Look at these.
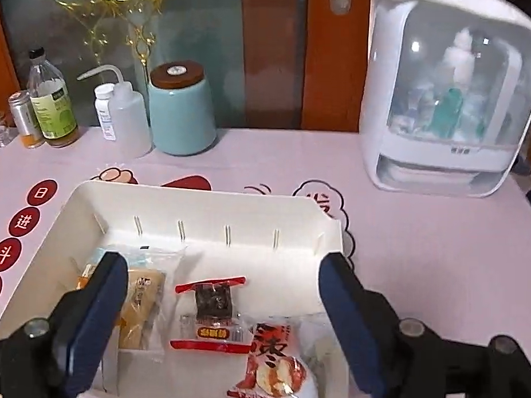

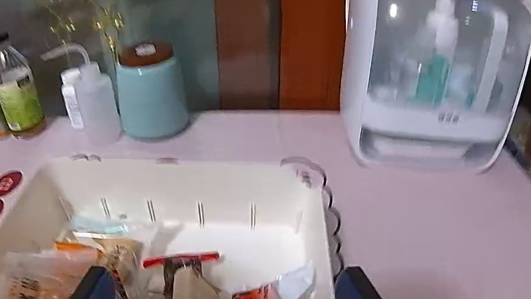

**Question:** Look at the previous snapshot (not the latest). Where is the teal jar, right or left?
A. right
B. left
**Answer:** B. left

